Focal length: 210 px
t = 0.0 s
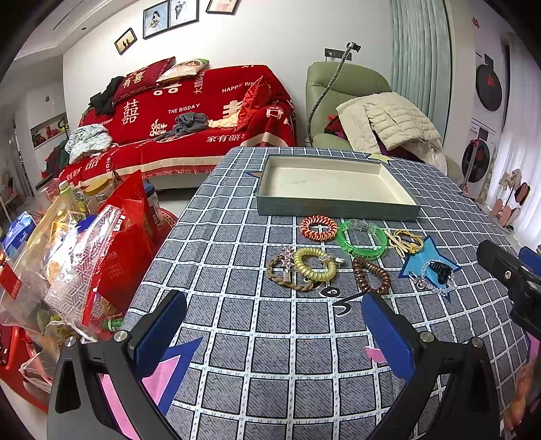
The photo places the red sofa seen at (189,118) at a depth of 50.5 inches.
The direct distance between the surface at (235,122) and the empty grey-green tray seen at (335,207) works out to 52.5 inches.
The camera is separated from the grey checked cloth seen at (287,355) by 6.5 inches.
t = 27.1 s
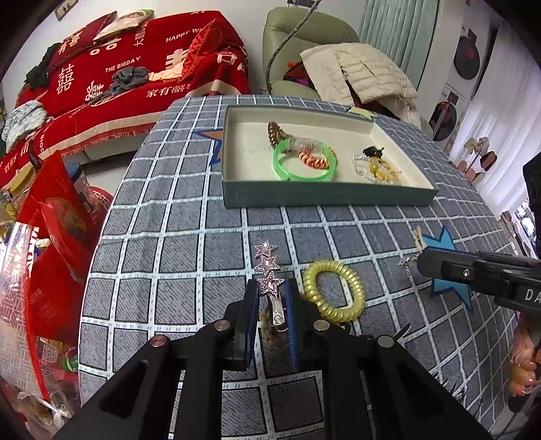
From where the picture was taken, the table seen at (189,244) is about 6.7 inches away.
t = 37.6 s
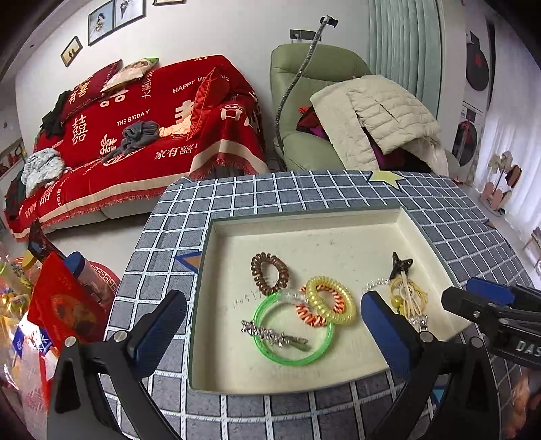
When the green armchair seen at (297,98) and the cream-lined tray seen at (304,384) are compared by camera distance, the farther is the green armchair.
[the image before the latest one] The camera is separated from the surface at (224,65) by 26.3 inches.
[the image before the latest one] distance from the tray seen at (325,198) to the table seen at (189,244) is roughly 5.4 inches
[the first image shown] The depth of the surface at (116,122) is 58.3 inches.
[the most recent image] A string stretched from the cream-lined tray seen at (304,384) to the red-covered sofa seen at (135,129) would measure 56.3 inches.
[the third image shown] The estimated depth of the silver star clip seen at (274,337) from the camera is 6.5 inches.
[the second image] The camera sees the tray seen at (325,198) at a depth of 8.2 inches.
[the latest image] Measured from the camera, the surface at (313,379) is 5.9 inches away.
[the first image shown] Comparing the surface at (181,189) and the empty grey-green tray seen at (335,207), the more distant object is the surface at (181,189).
